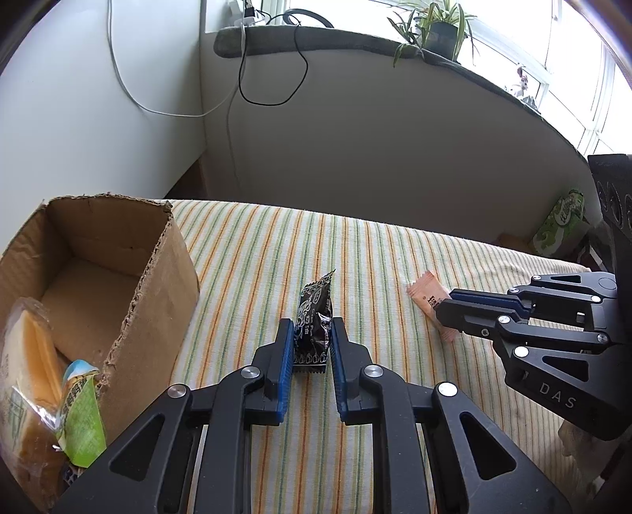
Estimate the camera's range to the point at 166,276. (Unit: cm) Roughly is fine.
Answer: ~9 cm
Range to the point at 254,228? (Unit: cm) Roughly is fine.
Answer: ~18 cm
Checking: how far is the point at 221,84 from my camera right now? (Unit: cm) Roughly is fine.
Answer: ~40 cm
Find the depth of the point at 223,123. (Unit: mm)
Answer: ~473 mm
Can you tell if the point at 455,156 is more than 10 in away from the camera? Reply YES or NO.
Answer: YES
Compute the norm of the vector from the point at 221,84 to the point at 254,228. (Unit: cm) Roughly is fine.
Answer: ~46 cm
